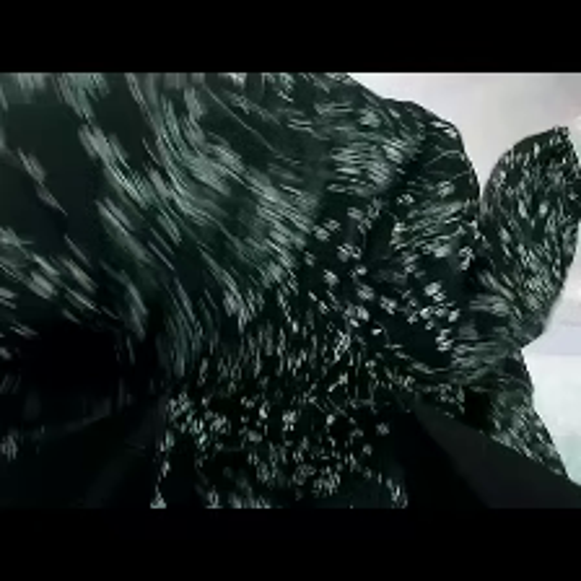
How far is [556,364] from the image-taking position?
2.119ft

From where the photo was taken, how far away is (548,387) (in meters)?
0.632

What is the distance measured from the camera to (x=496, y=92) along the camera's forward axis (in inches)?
23.18

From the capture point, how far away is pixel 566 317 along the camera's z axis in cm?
66.2

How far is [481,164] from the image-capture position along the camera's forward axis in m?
0.561

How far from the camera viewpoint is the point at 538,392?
0.616 meters

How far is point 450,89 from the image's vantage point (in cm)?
54.0

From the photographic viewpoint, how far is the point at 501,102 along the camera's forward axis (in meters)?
0.594

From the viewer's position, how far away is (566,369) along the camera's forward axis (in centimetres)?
66.0
